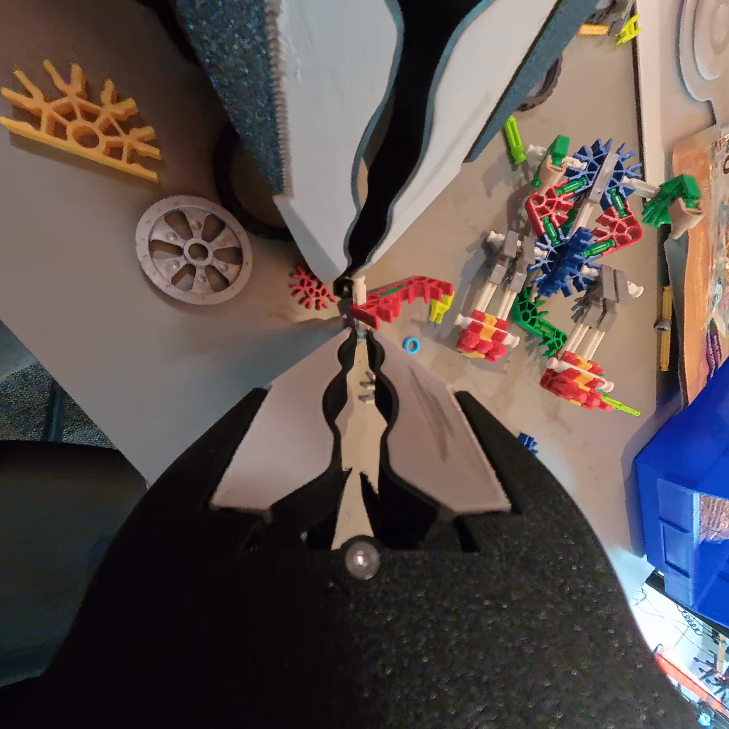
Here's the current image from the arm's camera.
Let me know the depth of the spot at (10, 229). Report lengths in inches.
3.8 inches.
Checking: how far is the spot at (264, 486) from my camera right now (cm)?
6.7 centimeters.
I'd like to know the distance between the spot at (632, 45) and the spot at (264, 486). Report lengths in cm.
33.5 centimeters.
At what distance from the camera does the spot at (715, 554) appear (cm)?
36.9 centimeters.
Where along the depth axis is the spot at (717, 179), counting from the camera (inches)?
10.4 inches.
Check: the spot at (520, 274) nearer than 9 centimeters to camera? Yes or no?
No.
